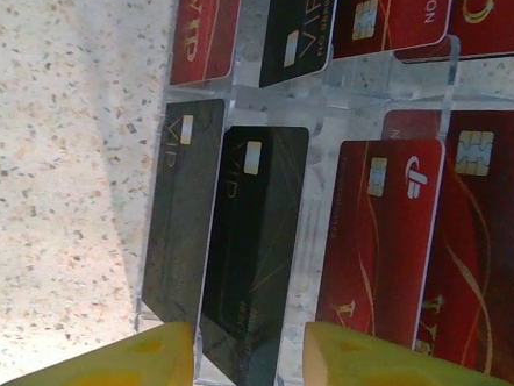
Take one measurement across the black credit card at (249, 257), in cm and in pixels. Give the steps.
Physical size ≈ 8.3 cm
Endpoints: (233, 382), (267, 127)
Apparent size = sqrt((267 - 233)^2 + (382 - 127)^2) = 257 px
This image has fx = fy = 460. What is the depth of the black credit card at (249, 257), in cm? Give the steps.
Distance from the camera = focal length * physical size / apparent size = 460 * 8.3 / 257 = 14.9 cm
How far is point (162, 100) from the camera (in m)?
0.198
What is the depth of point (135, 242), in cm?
20.1
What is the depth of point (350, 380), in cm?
6.7
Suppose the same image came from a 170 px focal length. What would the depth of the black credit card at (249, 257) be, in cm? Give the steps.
Distance from the camera = focal length * physical size / apparent size = 170 * 8.3 / 257 = 5.5 cm
